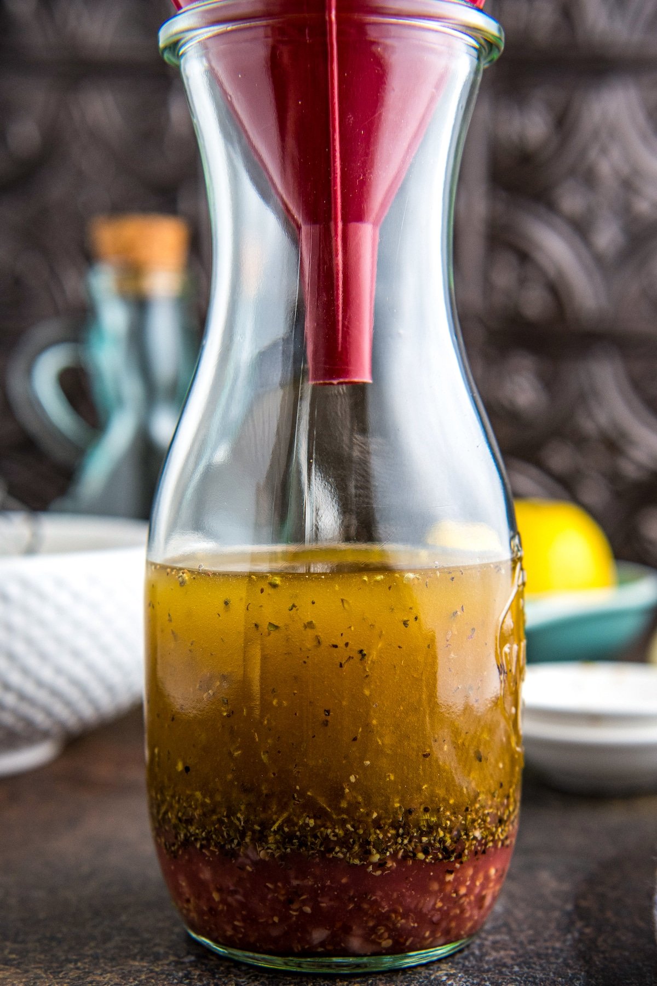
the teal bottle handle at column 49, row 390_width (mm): 34
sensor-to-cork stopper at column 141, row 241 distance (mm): 583
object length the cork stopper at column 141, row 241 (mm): 37
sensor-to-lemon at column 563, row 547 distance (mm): 584
